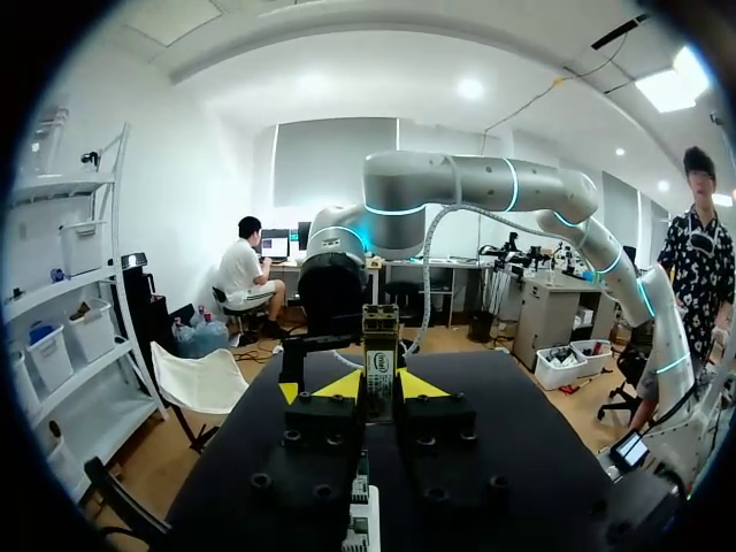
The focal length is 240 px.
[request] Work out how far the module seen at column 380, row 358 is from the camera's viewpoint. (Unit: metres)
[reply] Somewhere near 0.10 meters.
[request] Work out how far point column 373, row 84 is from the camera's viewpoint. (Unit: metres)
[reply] Somewhere near 1.83 meters.
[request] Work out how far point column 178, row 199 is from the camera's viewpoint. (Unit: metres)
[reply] Somewhere near 1.63 meters.
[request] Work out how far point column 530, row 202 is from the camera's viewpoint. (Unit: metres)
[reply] Somewhere near 0.34 meters.
